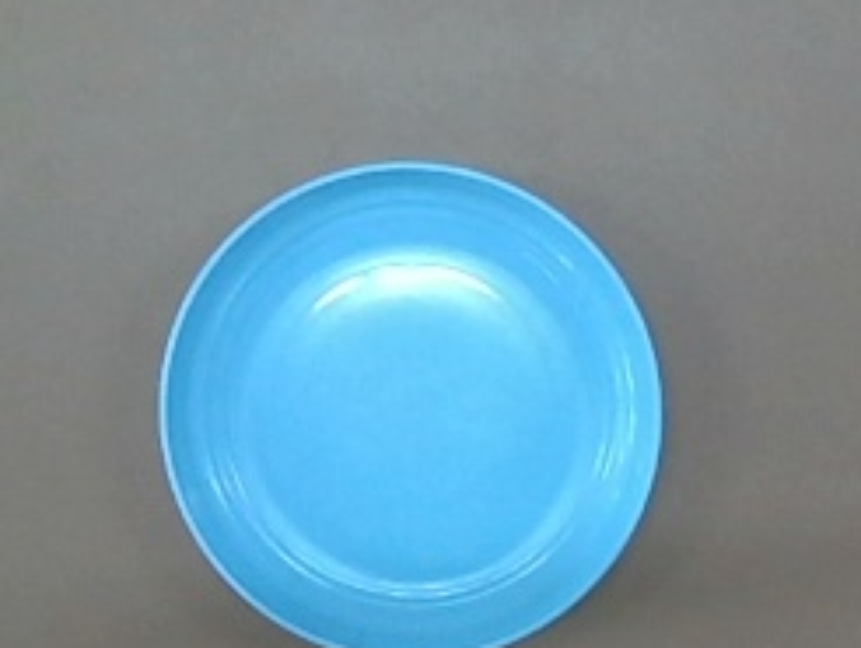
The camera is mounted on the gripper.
Grasp planning: width of the blue plate @ (411, 394)?
(1) 20 centimeters
(2) 38 centimeters
Answer: 1
depth from camera for the blue plate @ (411, 394)
(1) 36 centimeters
(2) 55 centimeters
Answer: 2
